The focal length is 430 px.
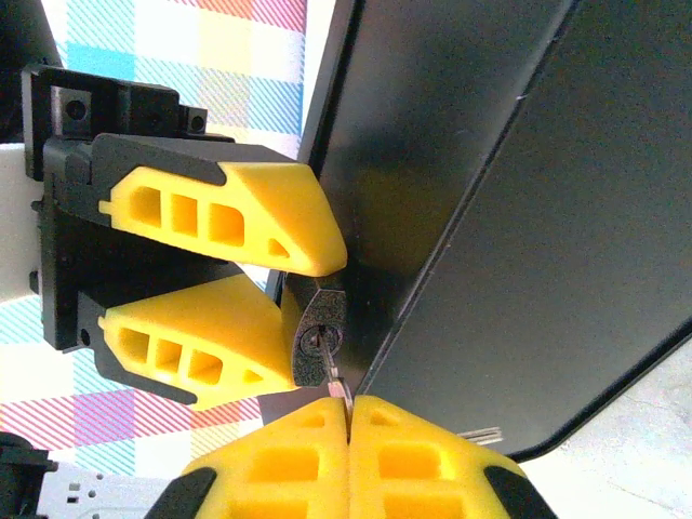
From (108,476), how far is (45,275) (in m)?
0.312

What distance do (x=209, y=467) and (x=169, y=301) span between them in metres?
0.089

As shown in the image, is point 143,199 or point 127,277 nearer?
point 143,199

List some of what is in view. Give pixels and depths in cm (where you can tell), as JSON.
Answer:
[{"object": "padlock", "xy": [316, 338], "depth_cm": 11.3}, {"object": "black box", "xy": [519, 216]}]

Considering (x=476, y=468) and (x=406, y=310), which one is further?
(x=406, y=310)

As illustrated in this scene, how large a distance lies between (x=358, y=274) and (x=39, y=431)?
0.744 metres

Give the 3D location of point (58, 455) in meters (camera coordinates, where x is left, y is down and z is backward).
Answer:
(0.441, 0.305, -0.658)

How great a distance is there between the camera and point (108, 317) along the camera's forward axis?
0.425ft

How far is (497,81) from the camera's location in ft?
0.258

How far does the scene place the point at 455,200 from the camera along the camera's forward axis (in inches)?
3.54

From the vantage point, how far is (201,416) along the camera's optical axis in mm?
746

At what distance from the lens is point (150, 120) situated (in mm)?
145

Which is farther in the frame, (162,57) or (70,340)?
(162,57)

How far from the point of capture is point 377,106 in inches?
4.49

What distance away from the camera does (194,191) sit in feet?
0.364

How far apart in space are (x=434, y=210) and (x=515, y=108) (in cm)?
2.7

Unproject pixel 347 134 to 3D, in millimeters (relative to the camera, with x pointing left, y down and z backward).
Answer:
(-2, -38, -128)

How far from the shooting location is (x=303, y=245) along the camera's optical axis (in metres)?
0.110
